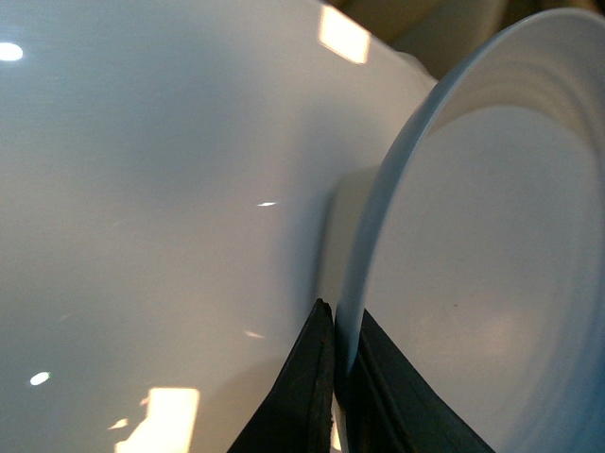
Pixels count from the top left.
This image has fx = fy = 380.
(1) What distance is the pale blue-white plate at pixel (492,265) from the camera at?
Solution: The depth is 14.7 centimeters.
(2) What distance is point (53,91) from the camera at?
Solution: The depth is 33.5 centimeters.
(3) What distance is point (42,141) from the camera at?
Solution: The depth is 32.6 centimeters.
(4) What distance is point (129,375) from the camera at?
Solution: The depth is 35.1 centimeters.
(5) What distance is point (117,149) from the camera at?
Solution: The depth is 36.5 centimeters.
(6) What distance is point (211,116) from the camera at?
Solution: The depth is 43.0 centimeters.
